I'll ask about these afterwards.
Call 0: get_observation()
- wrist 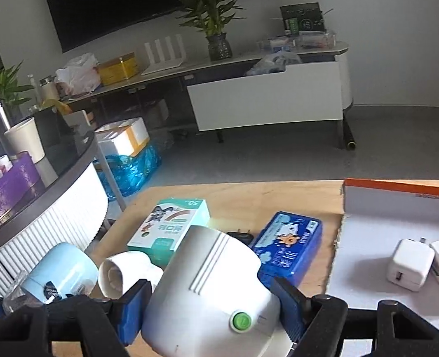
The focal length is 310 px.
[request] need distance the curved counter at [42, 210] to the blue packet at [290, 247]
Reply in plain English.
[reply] I'd say 44.8 centimeters.
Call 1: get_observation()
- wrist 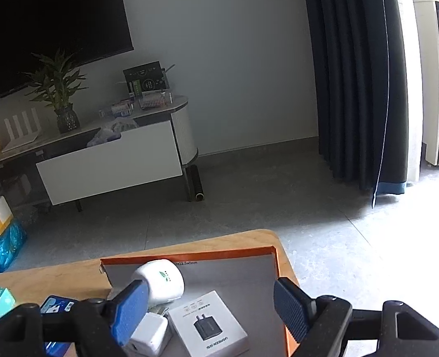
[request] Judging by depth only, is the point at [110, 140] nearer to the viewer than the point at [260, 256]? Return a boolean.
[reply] False
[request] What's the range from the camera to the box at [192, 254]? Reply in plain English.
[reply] I'd estimate 35.4 centimeters.
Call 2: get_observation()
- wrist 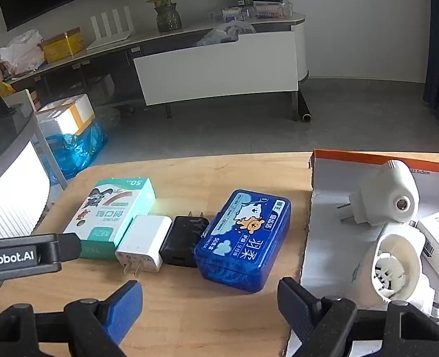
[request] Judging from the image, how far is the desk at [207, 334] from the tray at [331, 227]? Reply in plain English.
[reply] Somewhere around 14.7 centimeters.
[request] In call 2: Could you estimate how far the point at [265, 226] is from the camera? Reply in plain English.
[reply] About 24.6 centimeters from the camera.
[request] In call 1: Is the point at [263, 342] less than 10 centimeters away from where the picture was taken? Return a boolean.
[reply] False
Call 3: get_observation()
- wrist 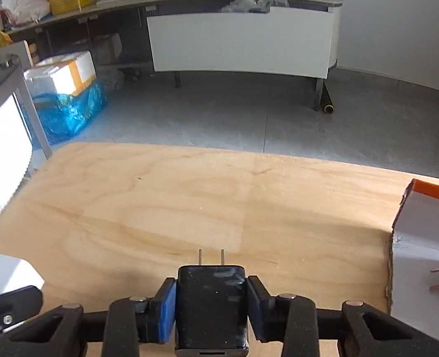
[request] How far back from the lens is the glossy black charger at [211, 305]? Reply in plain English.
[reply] Around 11.5 centimeters.
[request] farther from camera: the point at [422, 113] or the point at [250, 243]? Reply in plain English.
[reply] It would be the point at [422, 113].
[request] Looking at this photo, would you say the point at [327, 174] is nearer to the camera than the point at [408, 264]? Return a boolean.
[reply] False
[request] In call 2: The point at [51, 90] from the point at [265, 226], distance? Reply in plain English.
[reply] They're about 144.2 centimeters apart.
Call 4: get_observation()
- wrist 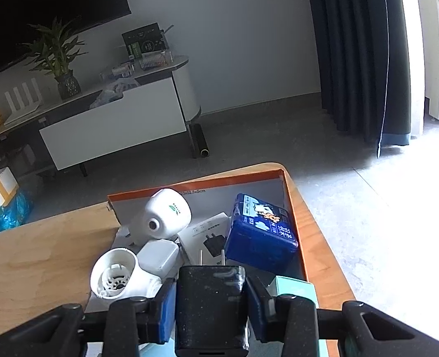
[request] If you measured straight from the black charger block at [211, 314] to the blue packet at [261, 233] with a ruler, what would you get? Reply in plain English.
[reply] It comes to 13.6 centimeters.
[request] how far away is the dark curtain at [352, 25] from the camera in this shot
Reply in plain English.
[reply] That's 100.6 centimeters.
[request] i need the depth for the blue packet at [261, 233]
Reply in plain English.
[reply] Depth: 24.2 centimeters.
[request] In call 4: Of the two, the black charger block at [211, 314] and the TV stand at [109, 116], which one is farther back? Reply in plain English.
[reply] The TV stand.
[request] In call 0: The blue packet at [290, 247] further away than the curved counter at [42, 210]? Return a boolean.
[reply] False
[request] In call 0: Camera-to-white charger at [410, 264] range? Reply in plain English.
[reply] About 23.2 centimeters.
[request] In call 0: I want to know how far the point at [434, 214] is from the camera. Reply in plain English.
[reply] The depth is 28.7 centimeters.
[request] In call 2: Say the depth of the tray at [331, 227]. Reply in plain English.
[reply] It's roughly 27.0 centimeters from the lens.
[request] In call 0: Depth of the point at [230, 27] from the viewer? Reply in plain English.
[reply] 140.5 centimeters.
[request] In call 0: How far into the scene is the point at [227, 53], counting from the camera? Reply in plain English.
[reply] Somewhere near 130.2 centimeters.
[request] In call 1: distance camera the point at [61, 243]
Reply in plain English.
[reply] Maybe 122.9 centimeters.
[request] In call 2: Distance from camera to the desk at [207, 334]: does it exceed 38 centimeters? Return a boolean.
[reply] False
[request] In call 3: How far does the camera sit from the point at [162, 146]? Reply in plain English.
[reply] 29.4 centimeters or so.
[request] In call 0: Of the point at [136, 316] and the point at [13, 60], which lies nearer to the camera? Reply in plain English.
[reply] It looks like the point at [136, 316] is nearer.
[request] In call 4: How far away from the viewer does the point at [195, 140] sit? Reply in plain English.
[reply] 146.6 centimeters.
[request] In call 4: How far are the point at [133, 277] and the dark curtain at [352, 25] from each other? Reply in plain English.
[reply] About 118.1 centimeters apart.
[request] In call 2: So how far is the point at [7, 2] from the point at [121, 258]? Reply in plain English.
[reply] Roughly 182.2 centimeters in a straight line.
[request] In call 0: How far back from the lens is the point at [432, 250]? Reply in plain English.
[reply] It's roughly 23.7 centimeters from the lens.
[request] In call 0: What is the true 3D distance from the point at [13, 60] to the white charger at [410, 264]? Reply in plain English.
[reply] Roughly 246.8 centimeters.
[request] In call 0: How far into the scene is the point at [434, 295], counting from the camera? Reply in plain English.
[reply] I'd say 22.0 centimeters.
